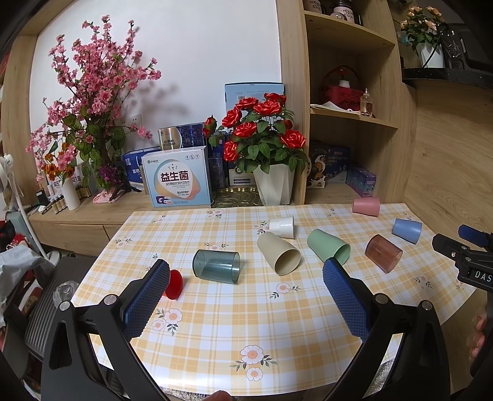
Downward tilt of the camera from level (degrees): 27
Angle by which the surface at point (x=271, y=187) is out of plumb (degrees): 11
